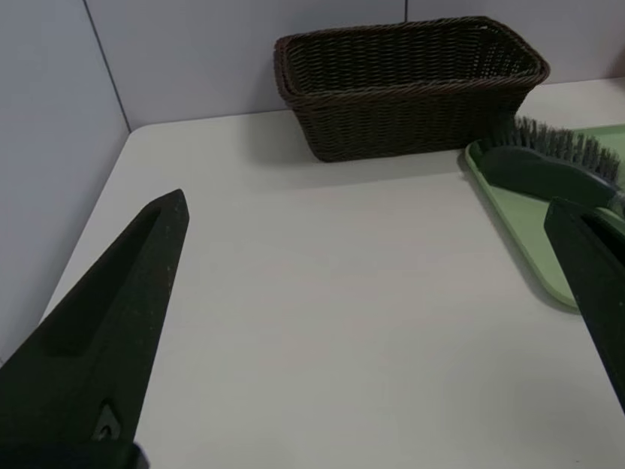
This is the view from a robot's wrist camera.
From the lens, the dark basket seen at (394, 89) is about 19.4 inches away.
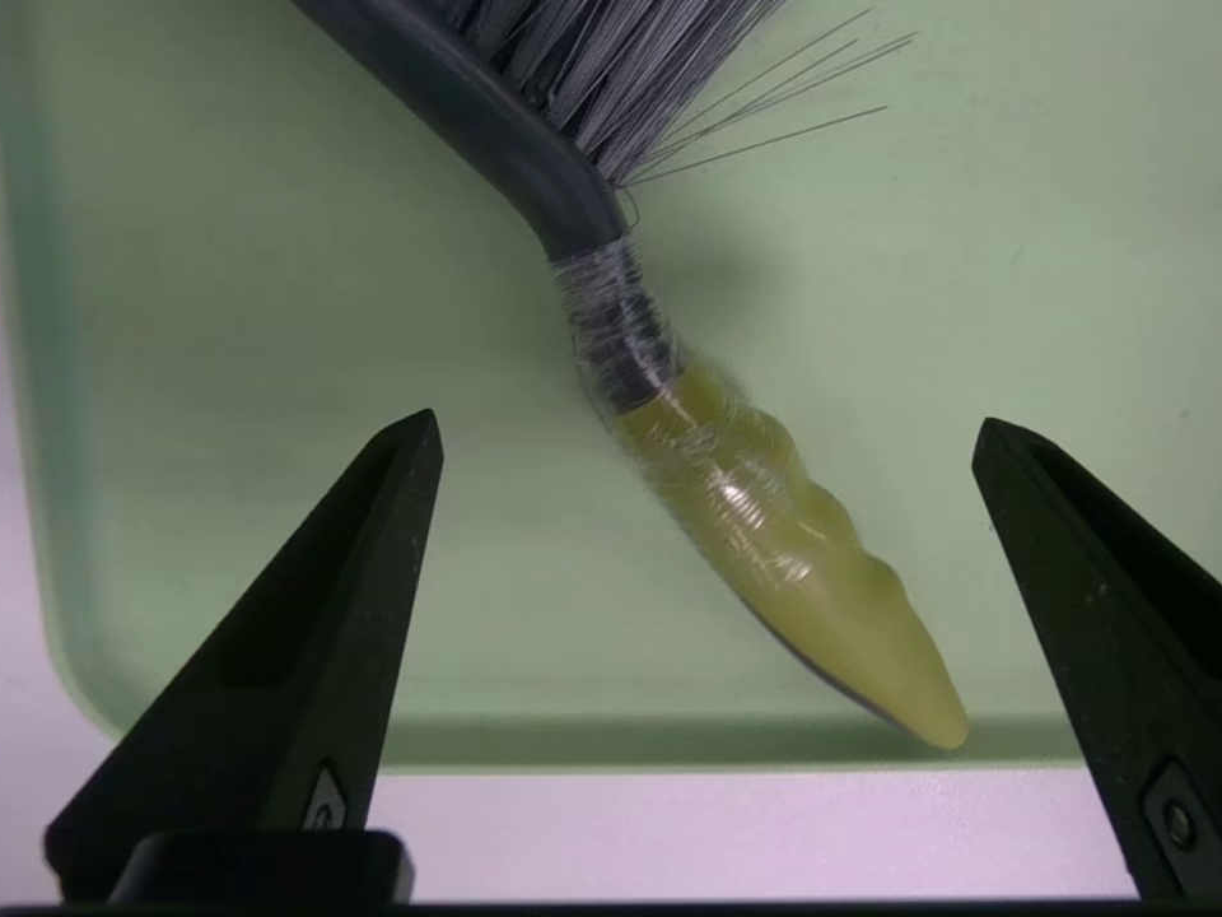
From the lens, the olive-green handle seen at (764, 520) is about 6.4 inches away.
